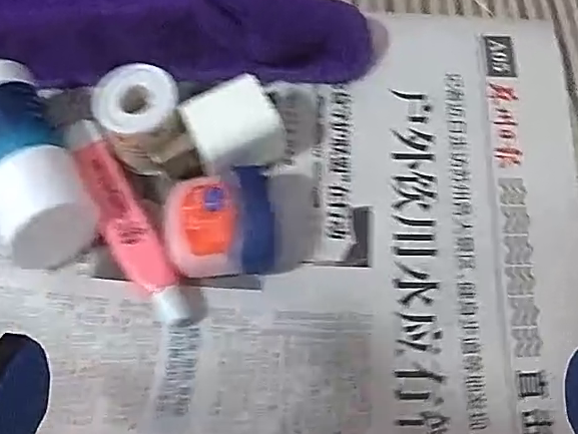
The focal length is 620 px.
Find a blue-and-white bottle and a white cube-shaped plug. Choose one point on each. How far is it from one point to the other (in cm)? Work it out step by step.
Blue-and-white bottle: pixel (16, 159), depth ≈ 18.6 cm
White cube-shaped plug: pixel (232, 117), depth ≈ 20.4 cm
Offset in the image plane ≈ 7.2 cm
Depth offset = 20.4 − 18.6 = 1.8 cm
Straight-line distance = √(offset in the image plane² + depth offset²) = √(7.2² + 1.8²) = 7.4 cm
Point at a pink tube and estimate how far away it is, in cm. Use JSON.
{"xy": [133, 230], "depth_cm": 19.8}
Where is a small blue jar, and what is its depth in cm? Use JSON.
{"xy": [217, 225], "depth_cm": 19.1}
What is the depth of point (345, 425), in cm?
17.1
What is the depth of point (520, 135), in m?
0.22
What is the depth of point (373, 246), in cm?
20.6
